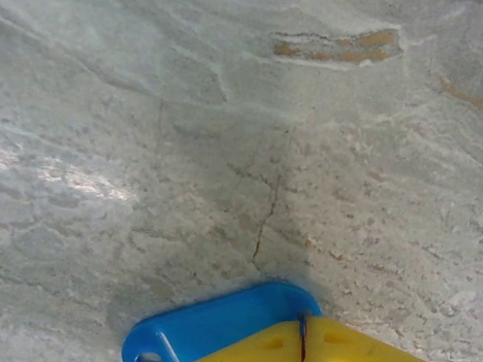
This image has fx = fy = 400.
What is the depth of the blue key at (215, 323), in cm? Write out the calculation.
Physical size ≈ 4.7 cm
Opposite edges: (122, 360), (304, 289)
Size in pixels = √((304 - 122)² + (360 - 289)²) = 195 px
Depth = focal length · physical size / size in pixels = 400 · 4.7 / 195 = 9.6 cm
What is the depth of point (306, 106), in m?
0.079
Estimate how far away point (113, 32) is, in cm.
7.1
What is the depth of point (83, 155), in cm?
7.8
